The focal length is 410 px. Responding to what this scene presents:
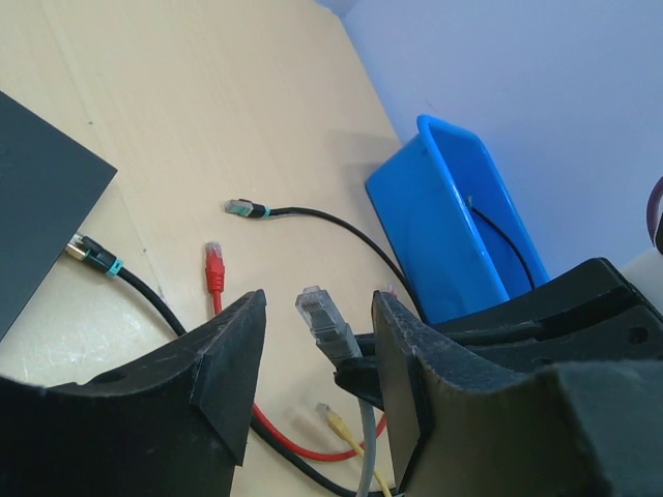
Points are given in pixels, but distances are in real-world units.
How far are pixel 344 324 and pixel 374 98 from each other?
70.3 cm

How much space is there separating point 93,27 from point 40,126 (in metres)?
0.146

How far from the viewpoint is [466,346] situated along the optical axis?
168 mm

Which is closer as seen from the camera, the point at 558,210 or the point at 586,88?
the point at 586,88

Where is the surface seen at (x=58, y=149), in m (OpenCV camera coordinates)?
(-0.170, -0.065, 0.247)

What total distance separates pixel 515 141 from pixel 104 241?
0.668m

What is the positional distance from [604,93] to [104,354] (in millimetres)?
747

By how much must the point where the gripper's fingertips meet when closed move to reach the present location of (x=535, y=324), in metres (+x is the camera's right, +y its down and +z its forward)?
(0.089, 0.013, 0.018)

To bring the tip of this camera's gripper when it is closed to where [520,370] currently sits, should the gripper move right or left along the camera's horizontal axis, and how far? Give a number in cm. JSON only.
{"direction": "right", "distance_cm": 7.7}

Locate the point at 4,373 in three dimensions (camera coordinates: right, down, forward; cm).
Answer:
(-16.9, 6.1, 20.6)

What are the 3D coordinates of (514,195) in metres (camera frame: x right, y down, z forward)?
(0.323, -0.106, 0.724)

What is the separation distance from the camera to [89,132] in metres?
0.294

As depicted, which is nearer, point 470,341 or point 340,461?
point 470,341

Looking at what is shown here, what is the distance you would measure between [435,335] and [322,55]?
2.217ft

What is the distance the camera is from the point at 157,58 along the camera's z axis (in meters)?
0.378

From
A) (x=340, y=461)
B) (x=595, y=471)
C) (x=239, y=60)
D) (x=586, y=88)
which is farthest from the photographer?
(x=586, y=88)

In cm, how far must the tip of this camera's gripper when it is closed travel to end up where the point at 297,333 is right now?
23.6

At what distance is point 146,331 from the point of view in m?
0.270

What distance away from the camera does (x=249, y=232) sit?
38.1cm

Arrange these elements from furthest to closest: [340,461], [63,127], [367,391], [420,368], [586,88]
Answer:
1. [586,88]
2. [340,461]
3. [63,127]
4. [367,391]
5. [420,368]

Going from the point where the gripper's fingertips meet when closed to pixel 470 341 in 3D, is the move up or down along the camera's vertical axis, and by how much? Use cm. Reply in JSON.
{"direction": "down", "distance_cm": 2.0}

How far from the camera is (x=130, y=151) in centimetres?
31.5

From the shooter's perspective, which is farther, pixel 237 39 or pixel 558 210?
pixel 558 210

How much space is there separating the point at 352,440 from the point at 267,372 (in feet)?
0.337

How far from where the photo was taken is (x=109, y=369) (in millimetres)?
244

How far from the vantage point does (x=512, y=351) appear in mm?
160

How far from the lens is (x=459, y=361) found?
0.265ft
